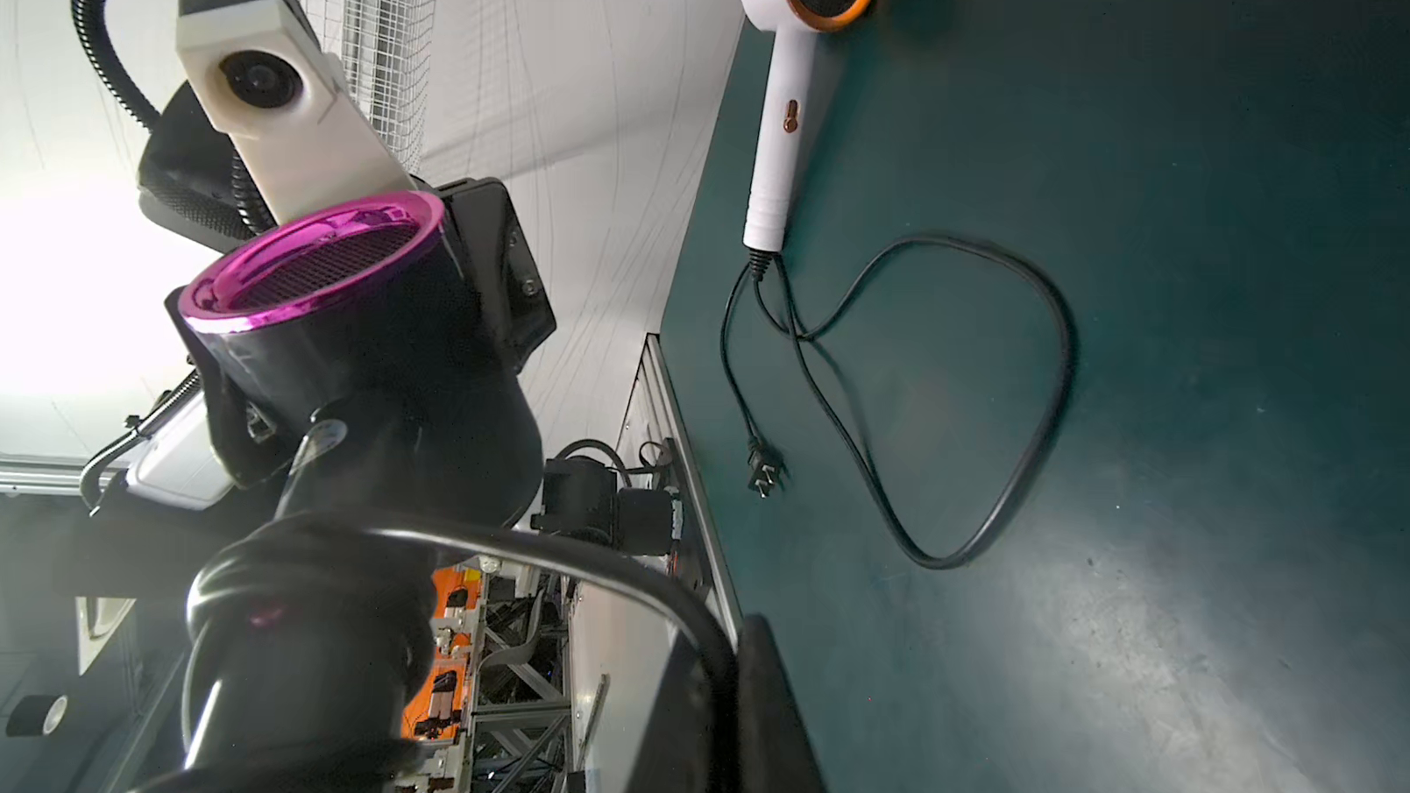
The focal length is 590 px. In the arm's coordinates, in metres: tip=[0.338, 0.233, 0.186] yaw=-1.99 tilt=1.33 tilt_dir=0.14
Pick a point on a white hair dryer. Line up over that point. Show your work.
White hair dryer: pixel (791, 60)
Where the gripper would land: (1315, 666)
Offset right in the picture ≈ -0.163 m
Offset up in the picture ≈ 0.387 m
Picture right, in the arm's axes = (cos(yaw), sin(yaw)) = (cos(-1.99), sin(-1.99)) = (-0.407, -0.913)
Picture up, in the arm's axes = (-sin(yaw), cos(yaw)) = (0.913, -0.407)
Move = offset right × picture right + offset up × picture up = -0.163 × (-0.407, -0.913) + 0.387 × (0.913, -0.407) = (0.420, -0.009) m
Target = tip + move = (0.338, 0.233) + (0.420, -0.009) = (0.758, 0.224) m
Distance to move = √(0.420² + (-0.009)²) = 0.420 m
Lined up already (within 0.02 m)? 0.420 ≥ 0.02, so no
